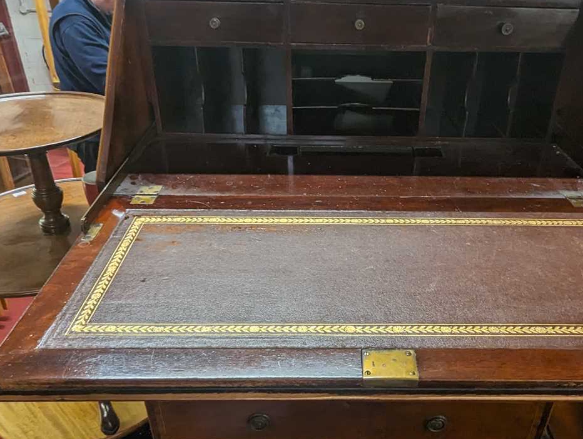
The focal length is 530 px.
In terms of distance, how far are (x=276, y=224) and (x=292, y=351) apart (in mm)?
402

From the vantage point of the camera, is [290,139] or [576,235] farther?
[290,139]

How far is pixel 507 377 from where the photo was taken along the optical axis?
823 mm

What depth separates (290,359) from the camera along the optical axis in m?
0.86

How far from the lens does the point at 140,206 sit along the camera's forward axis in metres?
1.29

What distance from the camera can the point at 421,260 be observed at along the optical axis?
3.55ft

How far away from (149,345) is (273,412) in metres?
0.33

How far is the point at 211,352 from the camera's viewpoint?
878 mm

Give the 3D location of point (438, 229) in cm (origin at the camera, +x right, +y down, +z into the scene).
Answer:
(33, 2, 118)

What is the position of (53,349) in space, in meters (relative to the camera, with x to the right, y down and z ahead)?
(-0.39, 0.21, 0.90)

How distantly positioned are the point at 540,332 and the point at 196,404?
2.23 ft

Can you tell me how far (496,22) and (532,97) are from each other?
1.06 feet

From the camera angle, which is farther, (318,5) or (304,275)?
(318,5)

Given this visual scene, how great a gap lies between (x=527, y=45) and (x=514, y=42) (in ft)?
0.13

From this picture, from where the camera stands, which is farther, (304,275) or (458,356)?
(304,275)

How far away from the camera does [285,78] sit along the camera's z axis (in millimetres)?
1569

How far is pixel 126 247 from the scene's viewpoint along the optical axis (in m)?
1.14

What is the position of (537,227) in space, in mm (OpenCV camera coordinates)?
(569, 18, 1183)

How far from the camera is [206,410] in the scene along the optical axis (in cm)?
110

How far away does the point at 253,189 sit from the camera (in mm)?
1363

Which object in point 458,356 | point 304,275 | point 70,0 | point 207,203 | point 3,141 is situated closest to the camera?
point 458,356

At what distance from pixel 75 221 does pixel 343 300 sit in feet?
4.20

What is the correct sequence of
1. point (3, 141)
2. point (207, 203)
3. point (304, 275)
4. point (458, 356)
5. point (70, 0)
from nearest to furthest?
point (458, 356)
point (304, 275)
point (207, 203)
point (3, 141)
point (70, 0)
